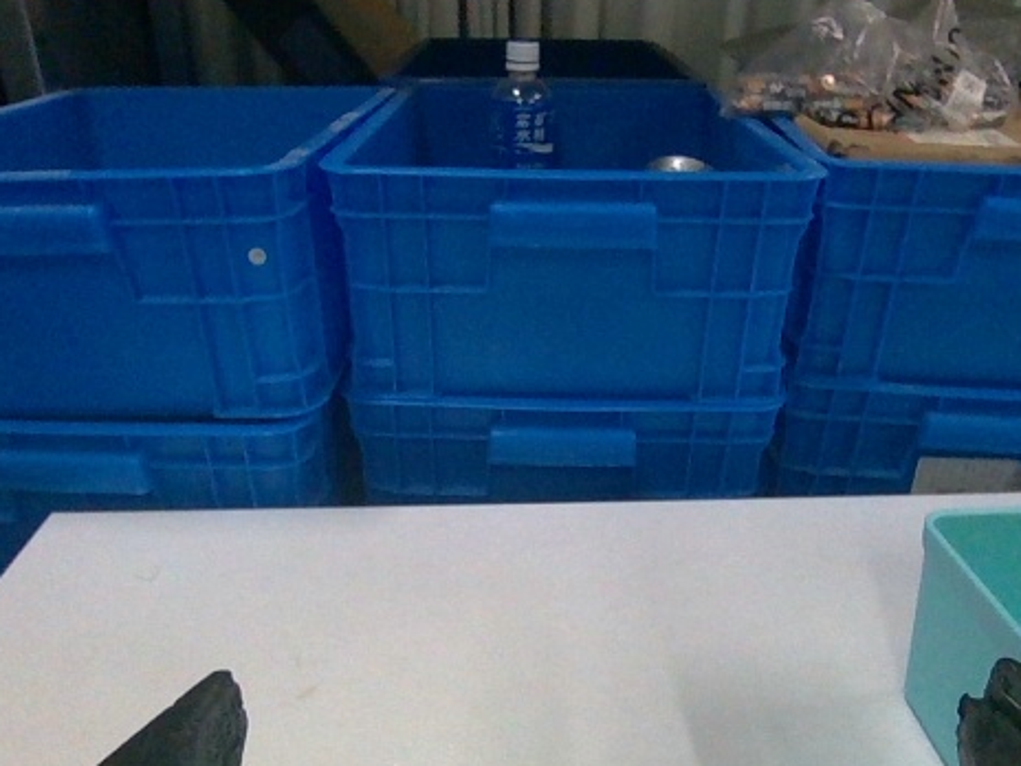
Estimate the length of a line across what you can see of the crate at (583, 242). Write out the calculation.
Real size ≈ 29.1 cm
Edges: (346, 242), (799, 242)
Apparent size = 799 - 346 = 453 px
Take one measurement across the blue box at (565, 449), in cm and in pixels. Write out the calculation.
Real size ≈ 29.1 cm
Edges: (361, 447), (761, 452)
Apparent size = √((761 - 361)² + (452 - 447)²) = 400 px
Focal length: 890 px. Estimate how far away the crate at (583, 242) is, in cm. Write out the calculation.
Distance from the camera = focal length × real size / apparent size = 890 × 29.1 / 453 = 57.2 cm
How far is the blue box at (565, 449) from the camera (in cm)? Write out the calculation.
Distance from the camera = focal length × real size / apparent size = 890 × 29.1 / 400 = 64.7 cm
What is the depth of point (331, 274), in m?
0.60
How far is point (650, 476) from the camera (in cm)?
65.3
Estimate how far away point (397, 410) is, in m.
0.63
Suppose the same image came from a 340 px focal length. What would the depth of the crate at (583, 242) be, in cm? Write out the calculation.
Distance from the camera = focal length × real size / apparent size = 340 × 29.1 / 453 = 21.8 cm
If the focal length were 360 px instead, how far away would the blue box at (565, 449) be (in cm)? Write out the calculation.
Distance from the camera = focal length × real size / apparent size = 360 × 29.1 / 400 = 26.2 cm
